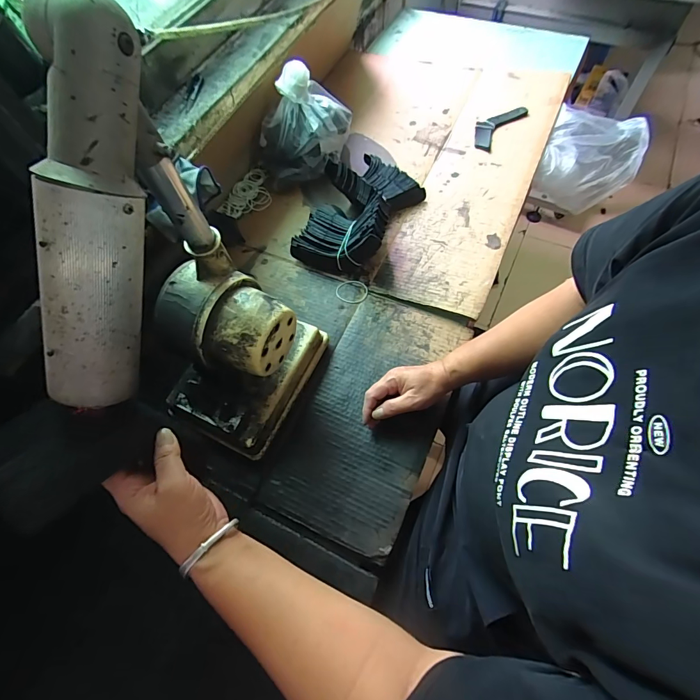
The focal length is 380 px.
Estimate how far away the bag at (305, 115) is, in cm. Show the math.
Edge pixels: (299, 59), (299, 183)
Physical span ≈ 24.1 cm
Span in the image = 183 - 59 = 124 px
Depth = focal length * physical span / span in the image = 380 * 24.1 / 124 = 73.9 cm
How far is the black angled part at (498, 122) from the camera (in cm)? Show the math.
Edge pixels: (477, 149), (522, 106)
Physical span ≈ 13.2 cm
Span in the image = sqrt((522 - 477)^2 + (149 - 106)^2) = 62 px
Depth = focal length * physical span / span in the image = 380 * 13.2 / 62 = 80.9 cm
